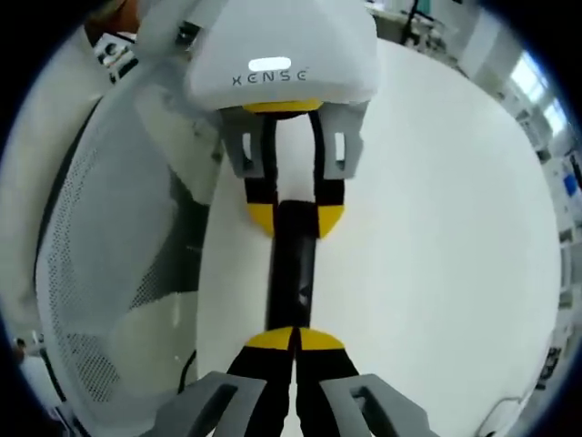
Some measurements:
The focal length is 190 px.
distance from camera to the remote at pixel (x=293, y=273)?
16.2 centimetres
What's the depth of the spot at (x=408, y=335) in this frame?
15.9 centimetres
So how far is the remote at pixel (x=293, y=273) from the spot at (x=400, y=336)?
13.7 centimetres
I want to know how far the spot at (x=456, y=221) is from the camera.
18.4 centimetres
